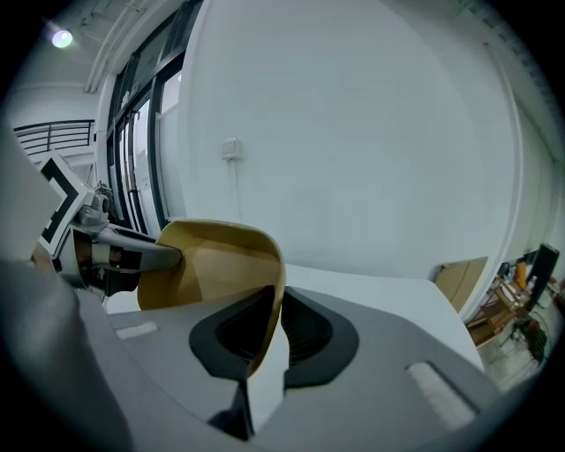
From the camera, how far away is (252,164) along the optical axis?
537 mm

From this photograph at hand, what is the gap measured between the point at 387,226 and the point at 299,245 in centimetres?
38.4

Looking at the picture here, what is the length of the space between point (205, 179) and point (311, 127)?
553 millimetres

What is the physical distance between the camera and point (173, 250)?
5.66 inches

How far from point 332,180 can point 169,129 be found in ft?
5.28

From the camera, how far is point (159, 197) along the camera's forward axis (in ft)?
3.97

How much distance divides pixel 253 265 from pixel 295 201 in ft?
1.42

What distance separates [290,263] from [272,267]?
1.714ft

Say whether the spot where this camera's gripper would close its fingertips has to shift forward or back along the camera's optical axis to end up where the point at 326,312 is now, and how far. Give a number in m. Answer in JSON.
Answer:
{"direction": "back", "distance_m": 0.042}

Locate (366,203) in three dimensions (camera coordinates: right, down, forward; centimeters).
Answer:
(33.5, -7.7, 46.3)

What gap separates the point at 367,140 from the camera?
1.279 ft

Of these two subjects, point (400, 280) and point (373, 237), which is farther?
point (373, 237)

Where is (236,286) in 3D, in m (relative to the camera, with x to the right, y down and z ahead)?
(-0.048, 0.069, 0.135)

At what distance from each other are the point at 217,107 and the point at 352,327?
0.81 metres

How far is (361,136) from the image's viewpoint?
0.39m

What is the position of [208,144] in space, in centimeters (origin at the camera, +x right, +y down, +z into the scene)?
(-34.9, -38.8, 55.5)

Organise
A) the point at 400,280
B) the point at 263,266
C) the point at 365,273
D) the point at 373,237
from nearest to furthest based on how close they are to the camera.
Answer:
the point at 263,266
the point at 400,280
the point at 373,237
the point at 365,273

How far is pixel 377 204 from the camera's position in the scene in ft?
1.48

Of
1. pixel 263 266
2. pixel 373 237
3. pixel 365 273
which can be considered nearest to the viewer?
pixel 263 266

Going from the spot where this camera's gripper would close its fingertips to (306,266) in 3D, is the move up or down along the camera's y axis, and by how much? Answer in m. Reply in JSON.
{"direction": "down", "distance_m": 0.150}

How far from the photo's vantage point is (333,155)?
44.4cm

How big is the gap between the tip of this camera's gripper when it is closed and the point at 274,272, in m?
0.03

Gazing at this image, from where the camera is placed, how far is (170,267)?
14.0 centimetres

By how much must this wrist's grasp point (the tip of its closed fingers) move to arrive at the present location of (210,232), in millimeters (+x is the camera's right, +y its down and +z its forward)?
(-78, -42, 46)

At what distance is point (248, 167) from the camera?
1.787 feet

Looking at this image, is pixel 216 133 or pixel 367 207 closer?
pixel 367 207

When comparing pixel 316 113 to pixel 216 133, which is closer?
pixel 316 113
